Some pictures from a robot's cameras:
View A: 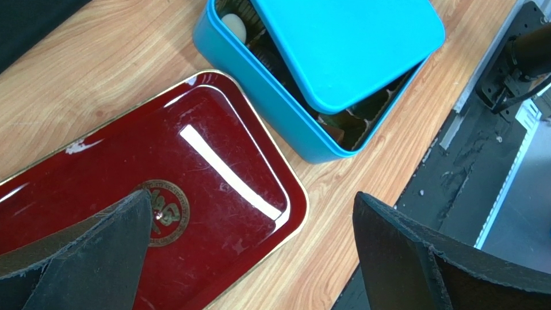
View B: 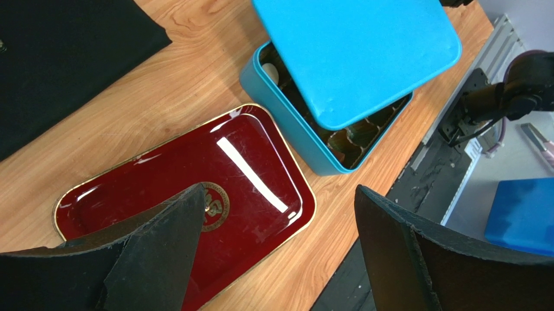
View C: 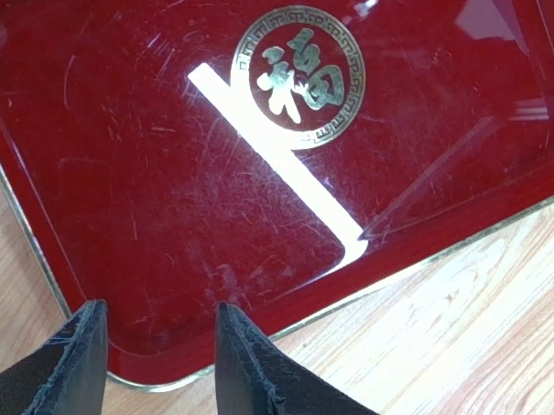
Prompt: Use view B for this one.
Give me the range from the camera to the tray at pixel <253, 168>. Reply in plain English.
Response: 345mm, roughly.

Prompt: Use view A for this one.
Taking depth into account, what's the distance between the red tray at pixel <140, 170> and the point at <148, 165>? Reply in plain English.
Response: Looks like 8mm.

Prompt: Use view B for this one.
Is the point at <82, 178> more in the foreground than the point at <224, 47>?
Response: yes

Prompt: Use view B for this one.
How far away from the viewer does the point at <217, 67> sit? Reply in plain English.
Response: 343mm or so.

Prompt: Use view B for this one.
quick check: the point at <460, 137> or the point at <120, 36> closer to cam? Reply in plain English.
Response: The point at <120, 36> is closer to the camera.

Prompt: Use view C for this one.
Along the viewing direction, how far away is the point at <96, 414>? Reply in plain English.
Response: It's about 113mm away.

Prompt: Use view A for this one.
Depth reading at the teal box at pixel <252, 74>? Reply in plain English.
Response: Close to 314mm.

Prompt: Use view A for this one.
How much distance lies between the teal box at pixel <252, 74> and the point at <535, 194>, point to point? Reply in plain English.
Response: roughly 441mm

